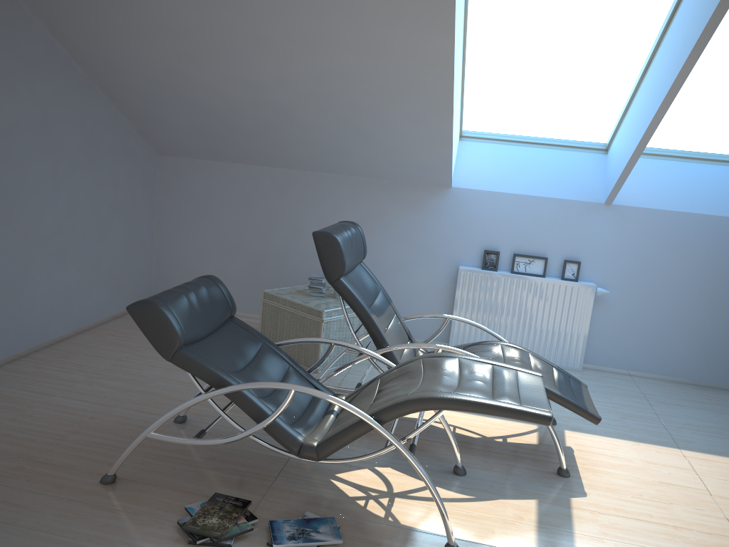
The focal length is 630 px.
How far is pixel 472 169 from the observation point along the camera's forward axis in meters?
5.76

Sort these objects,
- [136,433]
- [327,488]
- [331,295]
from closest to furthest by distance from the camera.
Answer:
[327,488]
[136,433]
[331,295]

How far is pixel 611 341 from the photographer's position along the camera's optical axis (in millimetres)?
5682

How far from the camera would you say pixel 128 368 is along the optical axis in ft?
15.3

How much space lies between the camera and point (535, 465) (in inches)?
149

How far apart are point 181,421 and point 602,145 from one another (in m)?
4.26

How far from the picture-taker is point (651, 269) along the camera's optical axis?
5.52 m

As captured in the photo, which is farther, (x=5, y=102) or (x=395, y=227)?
(x=395, y=227)

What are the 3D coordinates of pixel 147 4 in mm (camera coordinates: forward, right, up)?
(4015, -1383, 1709)

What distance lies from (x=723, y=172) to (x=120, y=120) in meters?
5.26

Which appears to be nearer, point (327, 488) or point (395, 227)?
point (327, 488)

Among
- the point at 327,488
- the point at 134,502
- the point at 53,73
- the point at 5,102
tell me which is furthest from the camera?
the point at 53,73

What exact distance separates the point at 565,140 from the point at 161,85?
3514mm

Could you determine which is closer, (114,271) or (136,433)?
(136,433)

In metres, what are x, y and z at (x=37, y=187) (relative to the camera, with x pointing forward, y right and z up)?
(4.60, -2.38, 0.63)

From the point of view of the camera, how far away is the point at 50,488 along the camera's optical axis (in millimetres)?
3049

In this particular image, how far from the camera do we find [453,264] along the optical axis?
5837 millimetres

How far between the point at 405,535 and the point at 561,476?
1197 millimetres

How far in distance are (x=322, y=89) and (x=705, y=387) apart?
4.18 metres

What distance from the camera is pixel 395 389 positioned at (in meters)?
3.15

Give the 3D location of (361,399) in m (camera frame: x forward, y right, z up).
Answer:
(3.37, -0.02, -0.67)

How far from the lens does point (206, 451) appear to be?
3.55 meters

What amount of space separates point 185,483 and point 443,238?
133 inches
